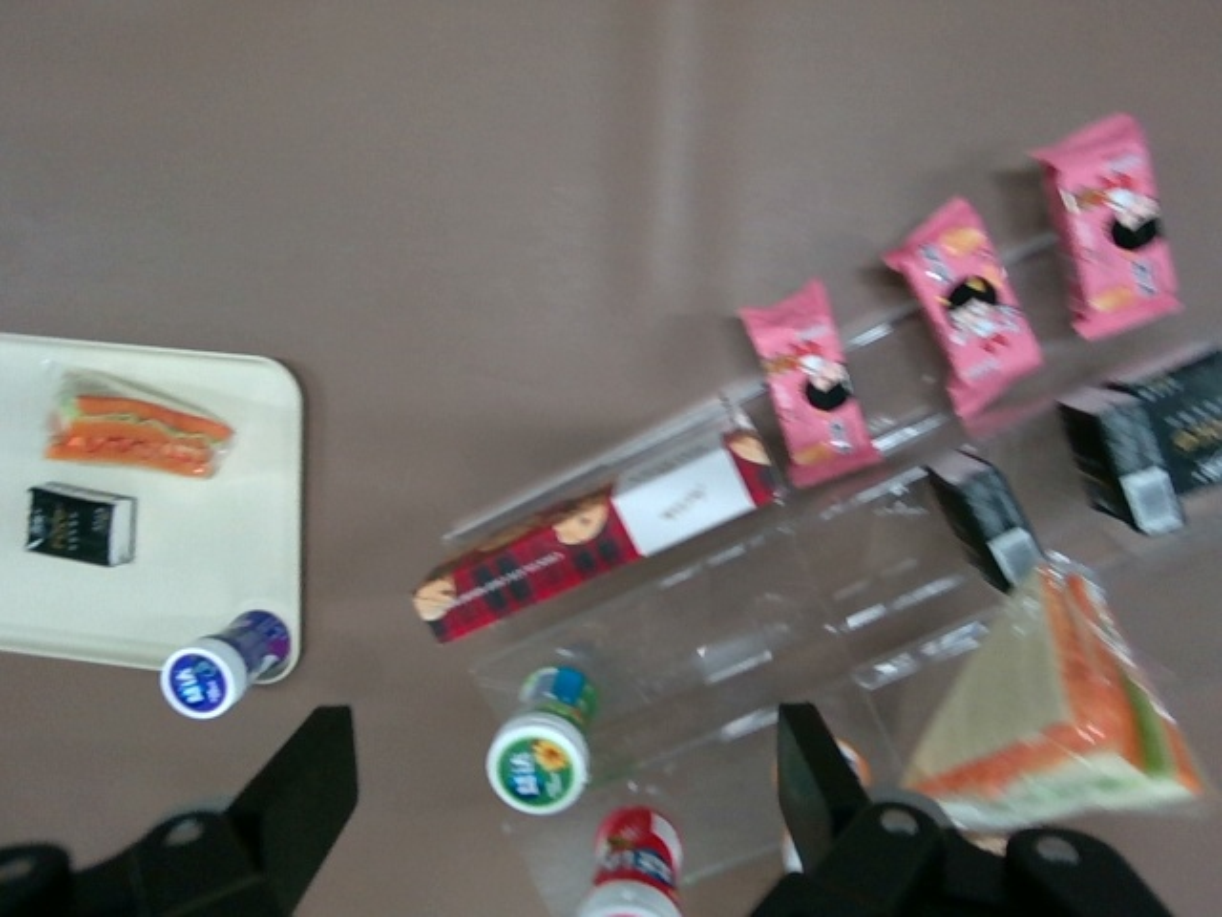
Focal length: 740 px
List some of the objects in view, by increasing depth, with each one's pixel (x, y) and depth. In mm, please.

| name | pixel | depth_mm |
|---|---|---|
| wrapped triangle sandwich | [1053, 715] | 311 |
| small black box | [1117, 455] | 379 |
| small black box | [974, 495] | 389 |
| pink snack packet | [1100, 186] | 430 |
| pink snack packet | [961, 285] | 447 |
| red plaid cookie box | [568, 545] | 449 |
| pink snack packet | [797, 344] | 463 |
| small black box | [63, 520] | 571 |
| wrapped triangle sandwich | [98, 417] | 573 |
| white tray | [210, 553] | 594 |

